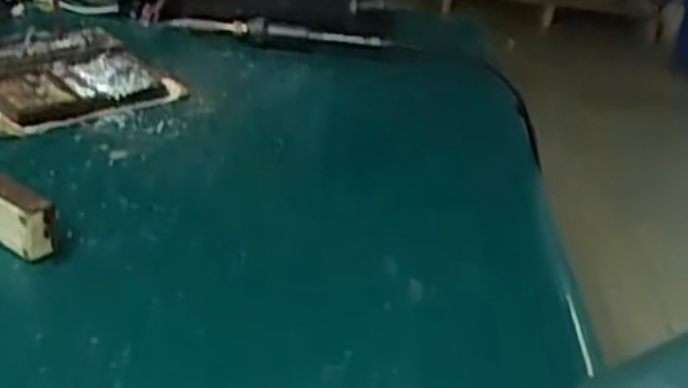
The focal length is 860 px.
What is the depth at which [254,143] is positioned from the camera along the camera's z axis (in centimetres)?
57.9

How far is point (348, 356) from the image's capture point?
1.253ft

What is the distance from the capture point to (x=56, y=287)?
405 mm

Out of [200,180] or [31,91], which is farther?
[31,91]

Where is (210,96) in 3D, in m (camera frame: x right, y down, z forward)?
(-0.098, -0.071, 0.626)

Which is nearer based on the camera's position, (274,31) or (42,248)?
(42,248)

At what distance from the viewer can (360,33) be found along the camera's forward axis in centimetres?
71.7

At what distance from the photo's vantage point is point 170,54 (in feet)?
2.267

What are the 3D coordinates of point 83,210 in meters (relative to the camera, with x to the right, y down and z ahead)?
(-0.143, 0.009, 0.467)

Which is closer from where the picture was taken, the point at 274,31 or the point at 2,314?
the point at 2,314

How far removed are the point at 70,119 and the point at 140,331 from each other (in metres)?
0.229

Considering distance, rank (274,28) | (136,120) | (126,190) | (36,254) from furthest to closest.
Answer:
(274,28)
(136,120)
(126,190)
(36,254)

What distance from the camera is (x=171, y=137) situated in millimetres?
559

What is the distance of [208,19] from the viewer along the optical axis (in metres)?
0.735

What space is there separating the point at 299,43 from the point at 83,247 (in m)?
0.343

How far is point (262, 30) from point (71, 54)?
17.4cm

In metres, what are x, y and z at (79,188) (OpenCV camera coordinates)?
(-0.151, -0.003, 0.485)

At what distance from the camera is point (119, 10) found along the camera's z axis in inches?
30.30

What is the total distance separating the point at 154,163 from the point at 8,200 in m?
0.118

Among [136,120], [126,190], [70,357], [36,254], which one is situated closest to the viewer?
[70,357]

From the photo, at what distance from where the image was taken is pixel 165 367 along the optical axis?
361 millimetres

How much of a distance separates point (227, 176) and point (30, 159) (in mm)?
117

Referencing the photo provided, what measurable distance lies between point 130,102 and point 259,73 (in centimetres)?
12.9
